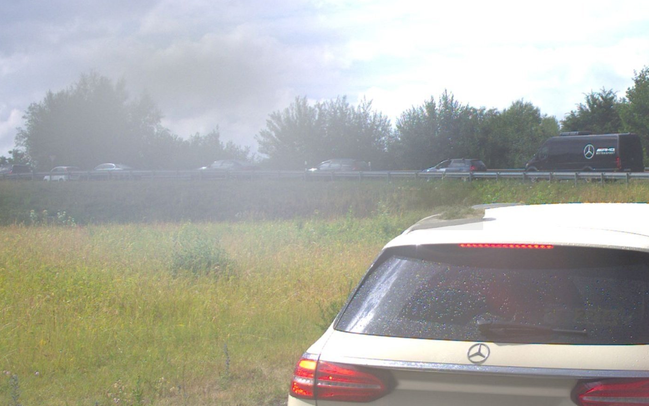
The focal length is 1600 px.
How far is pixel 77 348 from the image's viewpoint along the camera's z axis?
14.9 m

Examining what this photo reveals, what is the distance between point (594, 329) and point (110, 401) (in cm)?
751

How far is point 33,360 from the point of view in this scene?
14.2 m

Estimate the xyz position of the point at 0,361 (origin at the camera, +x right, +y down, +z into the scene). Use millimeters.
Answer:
(-2940, 1428, 14560)

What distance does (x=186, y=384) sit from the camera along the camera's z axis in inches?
523

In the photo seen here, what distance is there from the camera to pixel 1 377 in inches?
539

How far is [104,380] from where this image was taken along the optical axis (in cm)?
1372

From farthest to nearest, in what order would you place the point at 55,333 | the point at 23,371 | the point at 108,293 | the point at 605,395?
the point at 108,293 > the point at 55,333 > the point at 23,371 > the point at 605,395

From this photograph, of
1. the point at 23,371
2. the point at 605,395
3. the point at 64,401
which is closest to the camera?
the point at 605,395

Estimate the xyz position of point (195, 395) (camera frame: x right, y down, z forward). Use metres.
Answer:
(-1.03, 1.52, 12.78)

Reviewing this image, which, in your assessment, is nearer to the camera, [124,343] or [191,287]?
[124,343]

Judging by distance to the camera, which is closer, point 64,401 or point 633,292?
point 633,292

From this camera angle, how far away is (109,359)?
49.2 ft

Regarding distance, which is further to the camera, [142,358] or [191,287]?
[191,287]

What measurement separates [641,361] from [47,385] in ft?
29.7

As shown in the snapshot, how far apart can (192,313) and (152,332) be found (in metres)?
3.85

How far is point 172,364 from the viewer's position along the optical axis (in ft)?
48.4

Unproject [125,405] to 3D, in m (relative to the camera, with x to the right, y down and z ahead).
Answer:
(-1.51, 1.53, 12.17)

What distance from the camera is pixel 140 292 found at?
66.5 ft

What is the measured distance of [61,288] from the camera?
22666 millimetres

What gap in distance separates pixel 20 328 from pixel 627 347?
12.3 metres

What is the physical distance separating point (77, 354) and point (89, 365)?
0.36m

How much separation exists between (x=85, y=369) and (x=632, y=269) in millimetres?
9585
